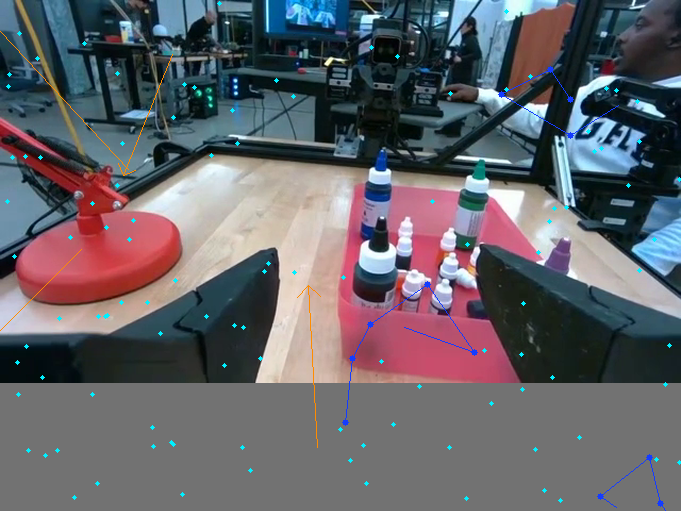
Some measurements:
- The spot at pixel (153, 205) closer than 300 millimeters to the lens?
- No.
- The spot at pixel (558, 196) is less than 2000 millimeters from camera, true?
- Yes.
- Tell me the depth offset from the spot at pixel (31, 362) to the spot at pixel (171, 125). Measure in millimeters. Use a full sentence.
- The difference in camera distance, the spot at pixel (171, 125) minus the spot at pixel (31, 362), is 3206 millimeters.
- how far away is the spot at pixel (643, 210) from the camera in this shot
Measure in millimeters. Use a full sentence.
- The spot at pixel (643, 210) appears at a camera distance of 681 millimeters.
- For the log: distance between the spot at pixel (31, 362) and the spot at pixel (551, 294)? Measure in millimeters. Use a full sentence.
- As the crow flies, the spot at pixel (31, 362) to the spot at pixel (551, 294) is 84 millimeters.
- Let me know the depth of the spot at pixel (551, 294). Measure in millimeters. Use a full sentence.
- The distance from the camera to the spot at pixel (551, 294) is 72 millimeters.
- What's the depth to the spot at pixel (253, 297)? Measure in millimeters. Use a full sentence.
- From the viewpoint of this photo, the spot at pixel (253, 297) is 83 millimeters away.
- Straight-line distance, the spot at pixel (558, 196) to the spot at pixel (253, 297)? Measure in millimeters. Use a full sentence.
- Going straight from the spot at pixel (558, 196) to the spot at pixel (253, 297) covers 718 millimeters.
